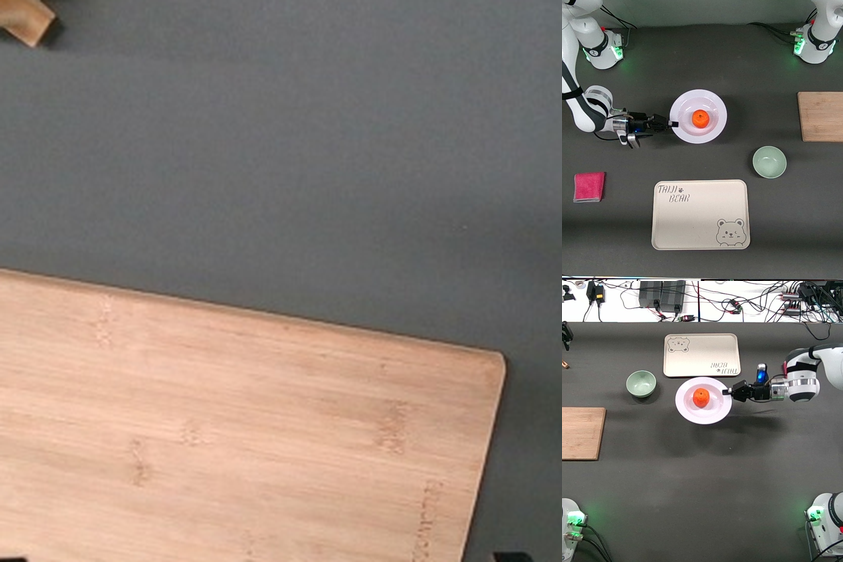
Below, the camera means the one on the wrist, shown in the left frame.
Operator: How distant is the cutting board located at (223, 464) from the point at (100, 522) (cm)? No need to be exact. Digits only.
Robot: 10
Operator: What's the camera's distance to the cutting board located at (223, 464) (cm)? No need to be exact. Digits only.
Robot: 49
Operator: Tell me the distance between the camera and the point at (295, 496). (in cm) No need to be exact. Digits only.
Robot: 49
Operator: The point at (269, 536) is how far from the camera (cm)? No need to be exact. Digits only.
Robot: 50
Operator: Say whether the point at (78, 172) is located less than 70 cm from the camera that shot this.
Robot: yes
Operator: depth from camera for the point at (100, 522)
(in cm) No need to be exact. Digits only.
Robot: 52
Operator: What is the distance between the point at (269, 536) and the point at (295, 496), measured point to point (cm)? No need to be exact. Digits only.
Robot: 4
